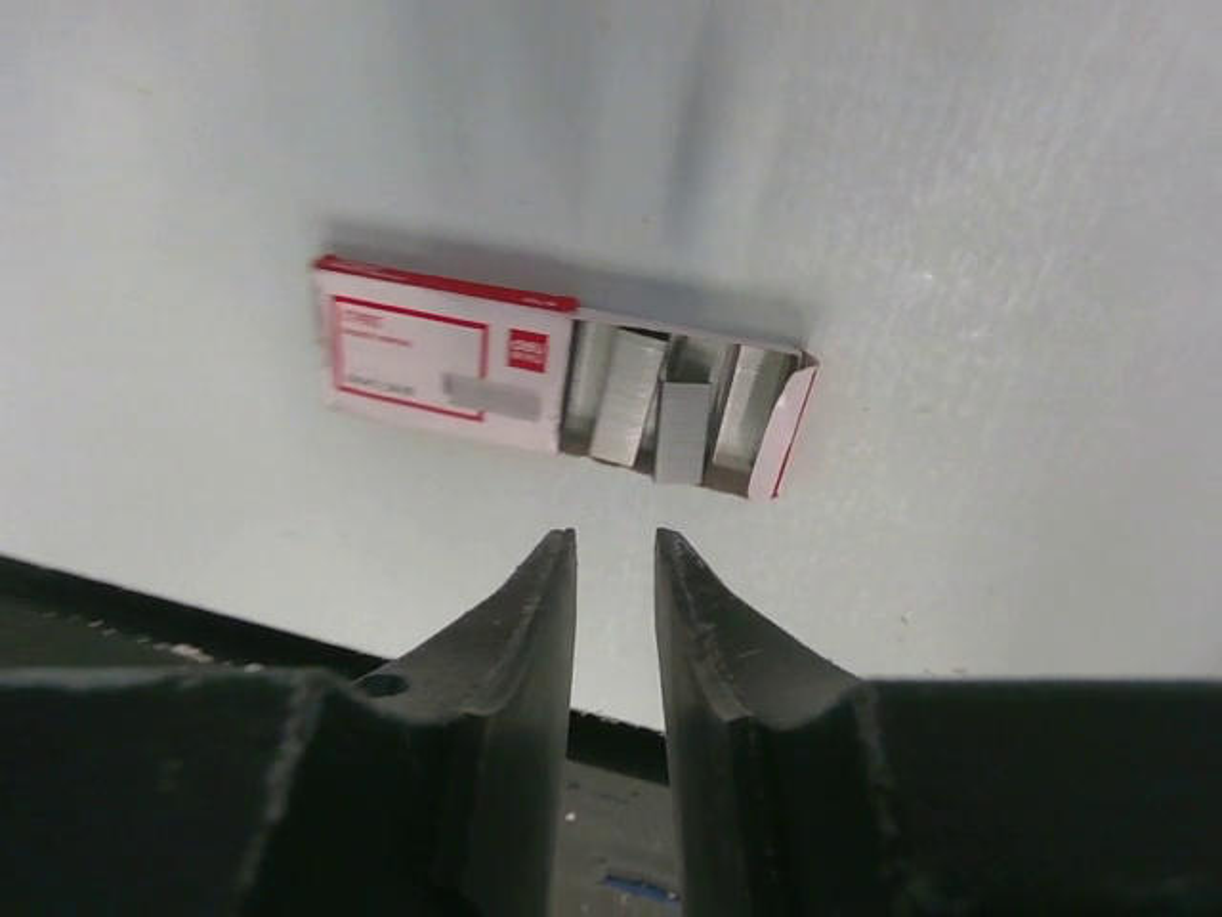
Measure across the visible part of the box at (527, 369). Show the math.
Real size: about 12.4 cm
Edges: (321, 327), (797, 425)
Apparent size = sqrt((797 - 321)^2 + (425 - 327)^2) = 486 px
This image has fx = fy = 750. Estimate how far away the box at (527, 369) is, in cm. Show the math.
Depth = focal length * real size / apparent size = 750 * 12.4 / 486 = 19.1 cm
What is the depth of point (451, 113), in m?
0.17
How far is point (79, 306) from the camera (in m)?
0.22
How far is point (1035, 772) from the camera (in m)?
0.03
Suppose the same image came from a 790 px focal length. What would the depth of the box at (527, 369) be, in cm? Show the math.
Depth = focal length * real size / apparent size = 790 * 12.4 / 486 = 20.2 cm
